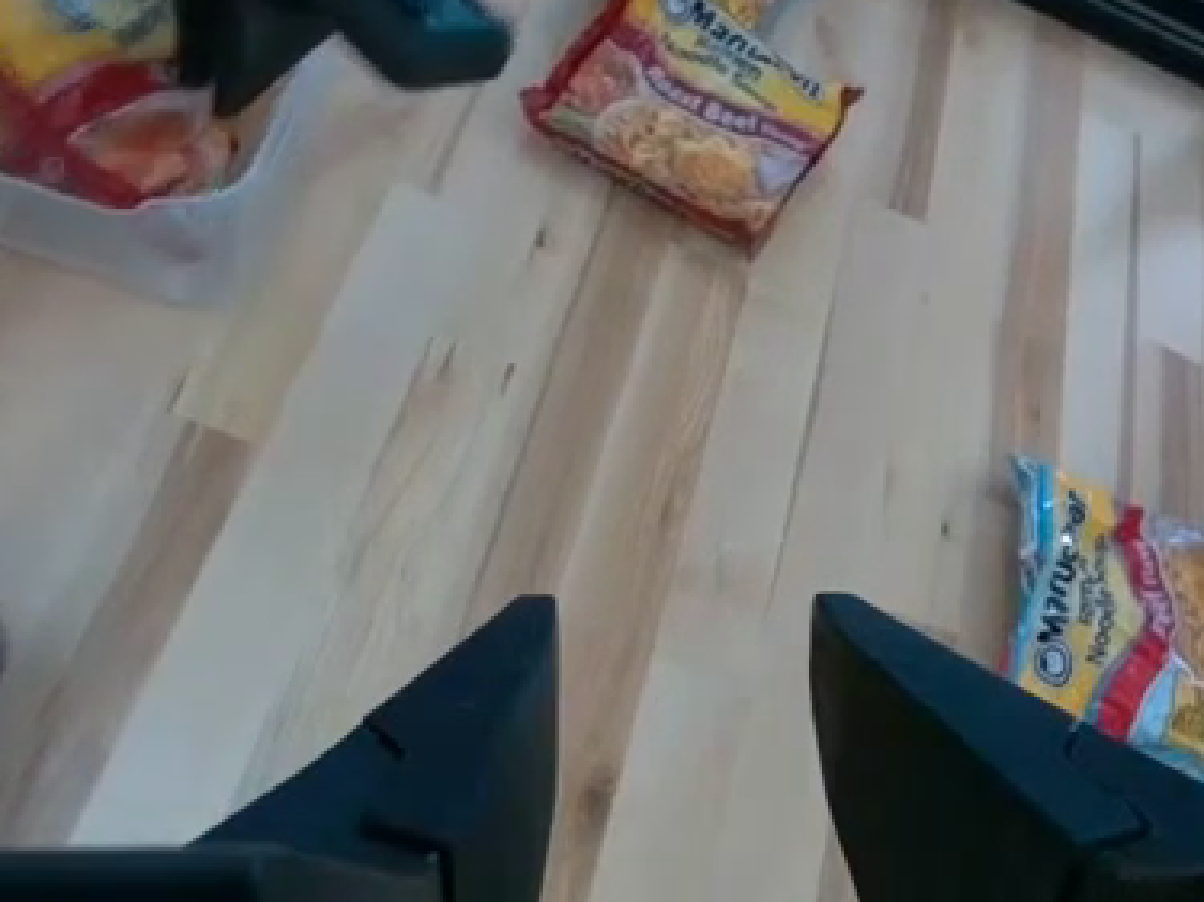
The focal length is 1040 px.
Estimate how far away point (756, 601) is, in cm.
44.7
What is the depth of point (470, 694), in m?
0.081
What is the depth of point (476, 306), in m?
0.471
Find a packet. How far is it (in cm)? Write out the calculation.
Position in the image: (675, 101)
Edges: (583, 38), (804, 176)
Span in the image = sqrt((804 - 583)^2 + (176 - 38)^2) = 261 px
True span ≈ 12.8 cm
Depth = focal length * true span / span in the image = 1040 * 12.8 / 261 = 51.0 cm
